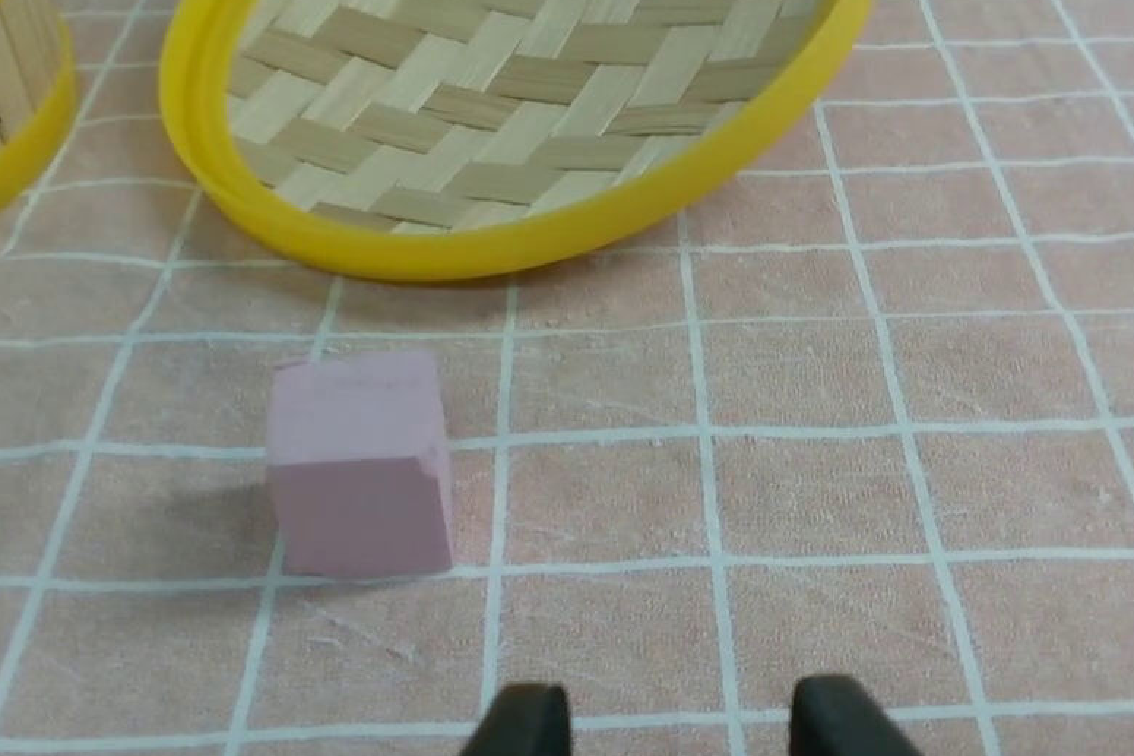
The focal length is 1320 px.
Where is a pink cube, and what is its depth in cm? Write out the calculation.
Pixel: (357, 414)
Endpoints: (351, 359), (366, 578)
Span in pixels = sqrt((366 - 351)**2 + (578 - 359)**2) = 220 px
Physical span ~ 4.7 cm
Distance from the camera = focal length * physical span / span in pixels = 1320 * 4.7 / 220 = 28.2 cm
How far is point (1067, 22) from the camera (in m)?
0.475
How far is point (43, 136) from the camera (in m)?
0.411
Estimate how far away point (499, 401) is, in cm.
32.7
